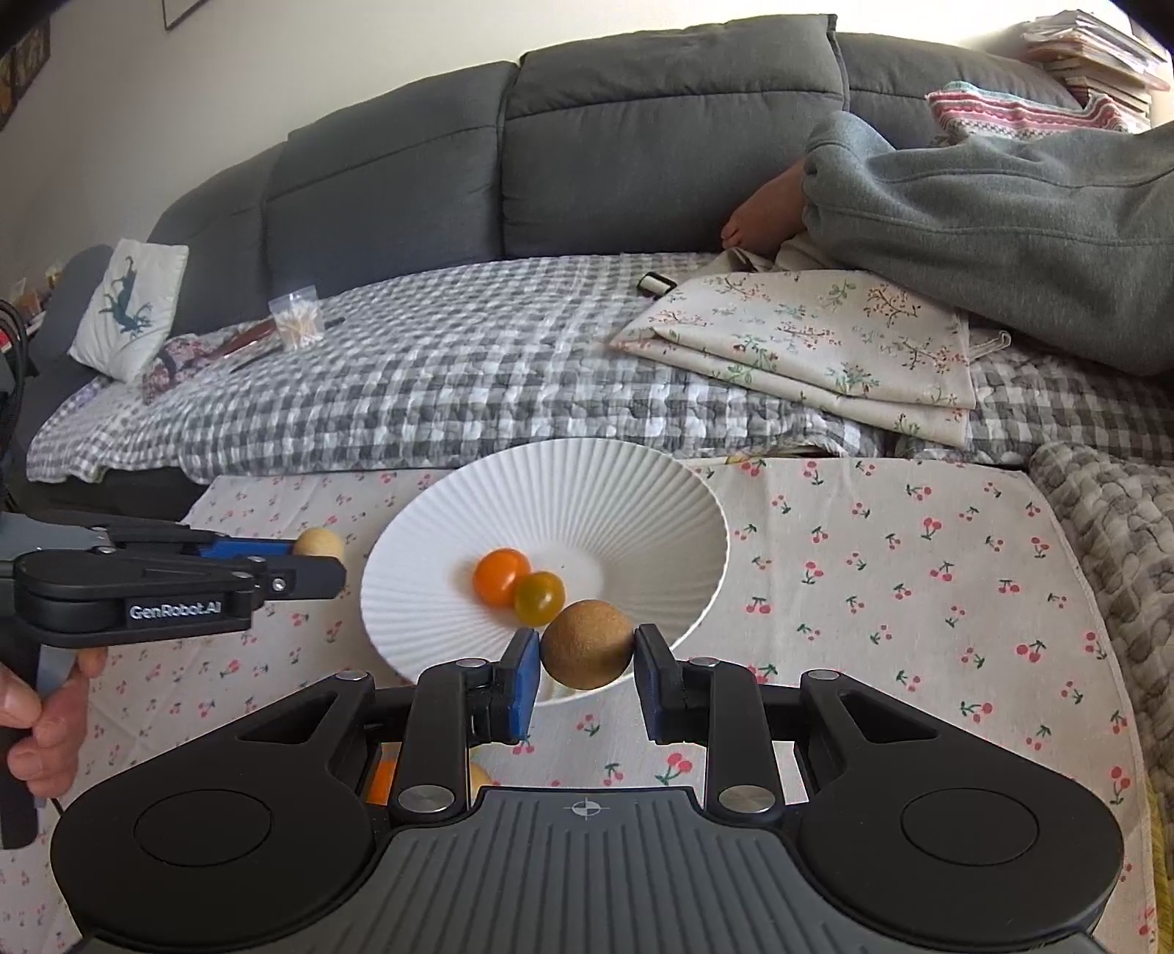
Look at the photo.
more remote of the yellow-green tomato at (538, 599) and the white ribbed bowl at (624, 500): the white ribbed bowl
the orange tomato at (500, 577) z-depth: 31.6 cm
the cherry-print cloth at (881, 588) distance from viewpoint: 28.5 cm
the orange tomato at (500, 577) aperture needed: 2.8 cm
